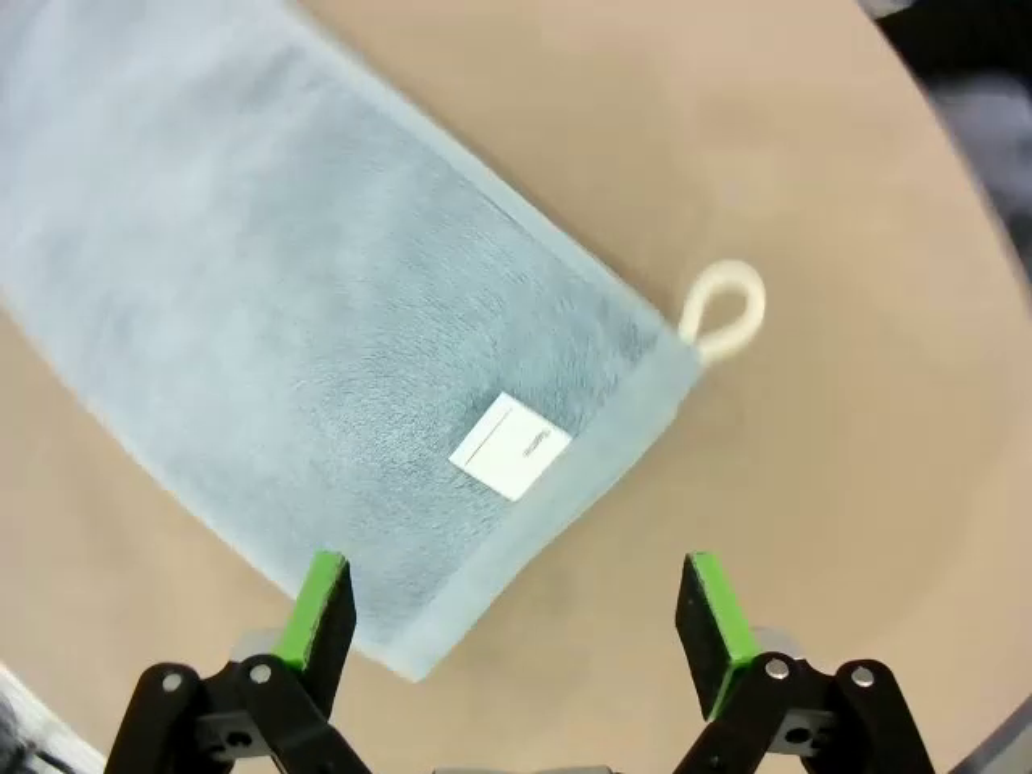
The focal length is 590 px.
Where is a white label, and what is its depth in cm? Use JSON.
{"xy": [510, 445], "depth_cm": 21.1}
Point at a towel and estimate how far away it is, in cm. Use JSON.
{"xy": [305, 307], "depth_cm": 19.6}
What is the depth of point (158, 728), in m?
0.070
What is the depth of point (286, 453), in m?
0.210
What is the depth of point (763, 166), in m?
0.187
